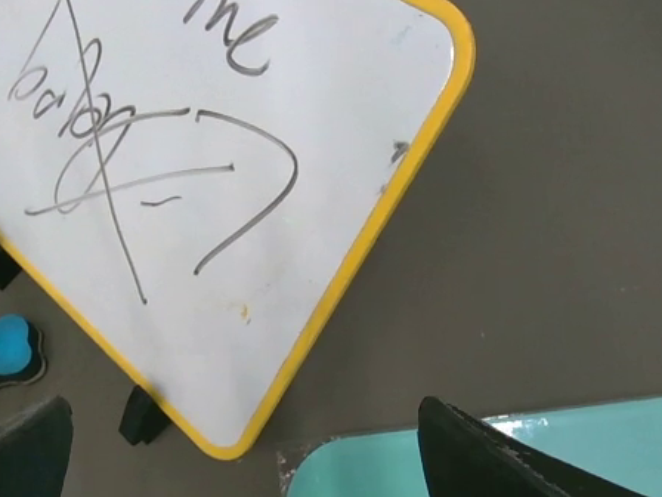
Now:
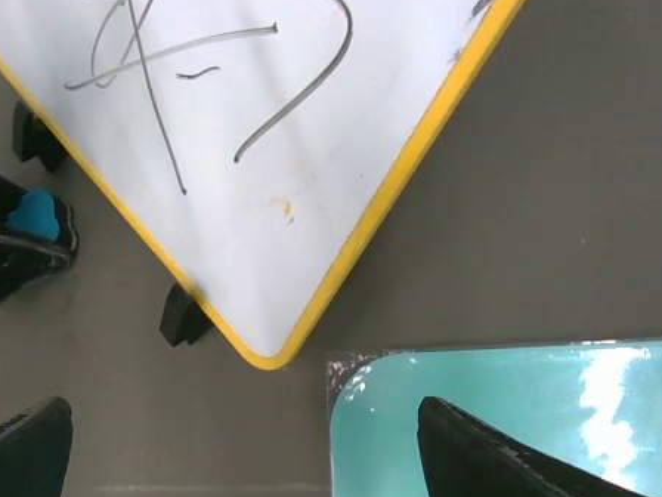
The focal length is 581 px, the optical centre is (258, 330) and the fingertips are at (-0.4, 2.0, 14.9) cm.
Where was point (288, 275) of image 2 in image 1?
[246, 370]
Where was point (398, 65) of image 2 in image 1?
[336, 194]
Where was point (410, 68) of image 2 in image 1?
[345, 198]
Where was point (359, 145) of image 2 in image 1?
[307, 257]
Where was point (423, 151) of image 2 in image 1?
[360, 260]
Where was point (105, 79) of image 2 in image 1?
[68, 206]
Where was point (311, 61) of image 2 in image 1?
[263, 193]
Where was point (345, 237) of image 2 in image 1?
[297, 333]
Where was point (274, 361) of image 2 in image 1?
[232, 451]
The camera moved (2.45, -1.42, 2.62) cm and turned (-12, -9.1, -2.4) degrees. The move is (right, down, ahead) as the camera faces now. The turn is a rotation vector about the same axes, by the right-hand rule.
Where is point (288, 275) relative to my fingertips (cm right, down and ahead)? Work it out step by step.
Match in image 1: (246, 370)
Lens distortion: small
With the camera's turn undone = (246, 370) rotated by (12, 9.1, 2.4) degrees = (340, 249)
Shift in x = 340 - 288 = 52 px
Pixels from centre = 340 - 258 = 82 px
Depth = (focal length * move right - pixels from centre * move ahead) / shift = (581 * 2.45 - 82 * 2.62) / 52 = (1423.45 - 214.84) / 52 = 1208.61 / 52 = 23.2 cm
Right of the camera = (x - centre x) * depth / focal length = (288 - 258) * 23.2 / 581 = 1.2 cm
Down from the camera = (y - centre y) * depth / focal length = (275 - 330) * 23.2 / 581 = -2.2 cm
From the fingertips = (right, down, depth) - fingertips = (1.2, -2.2, 23.2) - (-0.4, 2.0, 14.9) = (1.6, -4.2, 8.3) cm
Is that point where the fingertips would close? no
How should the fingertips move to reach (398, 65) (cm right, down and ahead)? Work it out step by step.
Match in image 1: (336, 194)
Lens distortion: small
With the camera's turn undone = (336, 194) rotated by (12, 9.1, 2.4) degrees = (452, 55)
Shift in x = 452 - 398 = 54 px
Pixels from centre = 452 - 258 = 194 px
Depth = (focal length * move right - pixels from centre * move ahead) / shift = (581 * 2.45 - 194 * 2.62) / 54 = (1423.45 - 508.28) / 54 = 915.17 / 54 = 16.9 cm
Right of the camera = (x - centre x) * depth / focal length = (398 - 258) * 16.9 / 581 = 4.1 cm
Down from the camera = (y - centre y) * depth / focal length = (65 - 330) * 16.9 / 581 = -7.7 cm
From the fingertips = (right, down, depth) - fingertips = (4.1, -7.7, 16.9) - (-0.4, 2.0, 14.9) = (4.5, -9.7, 2.0) cm
Is that point where the fingertips would close? no
